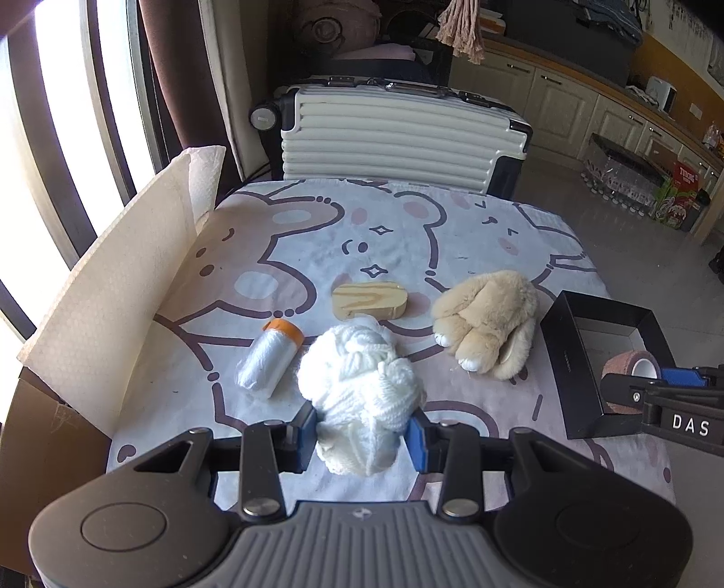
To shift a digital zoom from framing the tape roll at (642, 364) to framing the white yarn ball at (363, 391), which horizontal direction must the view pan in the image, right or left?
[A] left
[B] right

A

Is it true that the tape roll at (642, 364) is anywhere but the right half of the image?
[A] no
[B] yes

A

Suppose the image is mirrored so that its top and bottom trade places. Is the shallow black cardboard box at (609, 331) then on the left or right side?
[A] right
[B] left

A

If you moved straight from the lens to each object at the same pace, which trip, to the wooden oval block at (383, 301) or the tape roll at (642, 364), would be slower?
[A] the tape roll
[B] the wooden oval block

B

